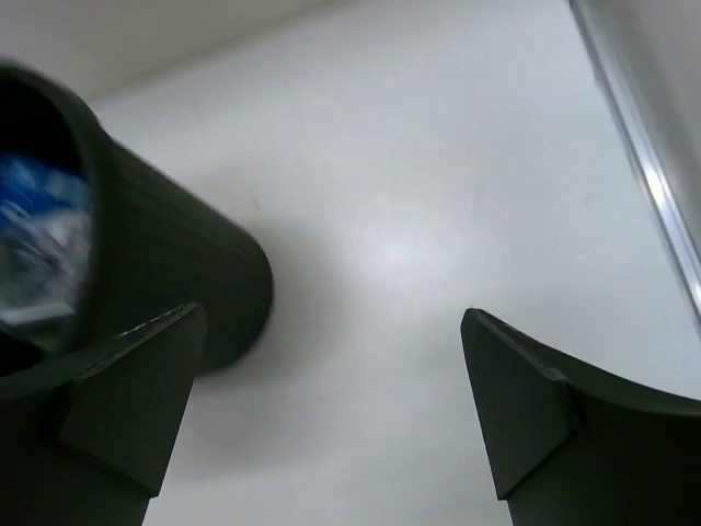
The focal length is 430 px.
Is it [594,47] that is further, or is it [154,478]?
[594,47]

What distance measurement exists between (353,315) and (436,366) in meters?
0.102

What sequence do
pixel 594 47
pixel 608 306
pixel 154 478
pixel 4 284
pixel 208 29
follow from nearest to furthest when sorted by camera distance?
pixel 154 478 → pixel 4 284 → pixel 608 306 → pixel 594 47 → pixel 208 29

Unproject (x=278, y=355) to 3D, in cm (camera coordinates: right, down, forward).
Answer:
(-8.0, 9.5, 47.6)

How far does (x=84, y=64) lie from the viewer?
52.1 cm

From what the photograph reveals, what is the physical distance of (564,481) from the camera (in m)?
0.079

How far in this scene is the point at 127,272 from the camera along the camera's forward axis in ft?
0.788

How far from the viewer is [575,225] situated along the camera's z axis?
1.383ft

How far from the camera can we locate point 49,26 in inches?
18.31

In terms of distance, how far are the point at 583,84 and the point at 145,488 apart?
51.2cm

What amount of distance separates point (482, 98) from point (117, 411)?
0.478m

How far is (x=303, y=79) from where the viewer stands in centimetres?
53.3

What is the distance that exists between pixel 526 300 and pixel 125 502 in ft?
1.294

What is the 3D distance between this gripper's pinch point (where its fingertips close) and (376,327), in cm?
31.0

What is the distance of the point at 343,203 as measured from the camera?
1.608 ft

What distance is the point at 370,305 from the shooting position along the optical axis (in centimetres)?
46.0

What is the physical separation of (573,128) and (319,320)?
1.095 ft

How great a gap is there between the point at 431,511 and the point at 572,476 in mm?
387

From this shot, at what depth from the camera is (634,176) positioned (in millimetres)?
415

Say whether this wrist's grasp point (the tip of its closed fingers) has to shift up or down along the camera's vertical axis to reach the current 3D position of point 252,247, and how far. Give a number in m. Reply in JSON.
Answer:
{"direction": "up", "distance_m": 0.041}

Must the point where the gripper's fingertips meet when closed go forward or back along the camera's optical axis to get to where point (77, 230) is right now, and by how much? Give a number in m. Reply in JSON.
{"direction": "forward", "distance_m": 0.180}

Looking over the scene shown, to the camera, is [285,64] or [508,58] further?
[285,64]

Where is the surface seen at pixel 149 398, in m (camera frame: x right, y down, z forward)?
(-0.051, 0.033, 0.108)

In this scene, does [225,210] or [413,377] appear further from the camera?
[225,210]

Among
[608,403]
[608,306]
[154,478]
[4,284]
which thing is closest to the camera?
[608,403]

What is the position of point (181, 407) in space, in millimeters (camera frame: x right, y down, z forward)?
(-52, 42, 130)

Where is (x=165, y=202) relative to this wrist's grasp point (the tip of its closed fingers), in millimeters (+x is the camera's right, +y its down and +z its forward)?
(-123, -64, 149)
